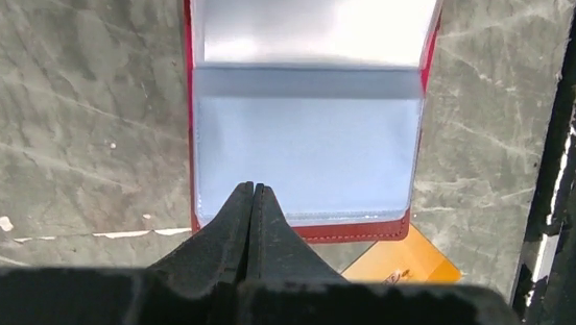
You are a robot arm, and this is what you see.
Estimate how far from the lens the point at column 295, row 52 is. about 17.9cm
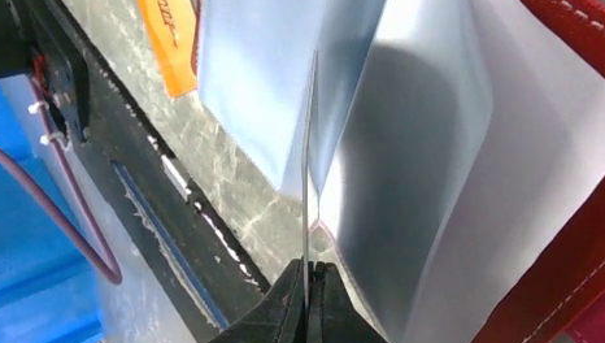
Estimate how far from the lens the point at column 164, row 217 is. about 33.8cm
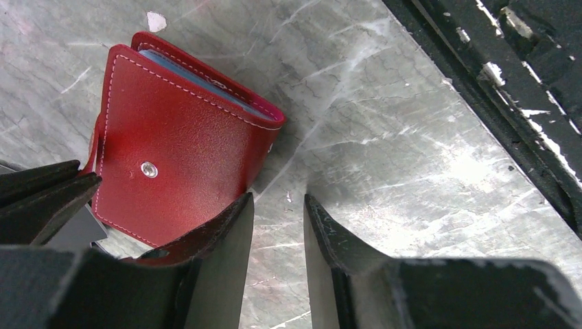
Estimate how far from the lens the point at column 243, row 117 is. about 12.1cm
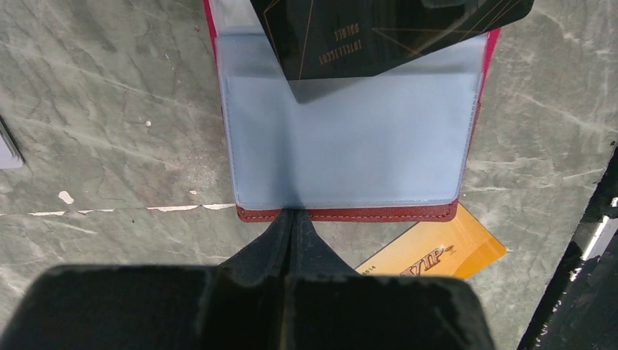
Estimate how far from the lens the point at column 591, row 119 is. about 13.4cm
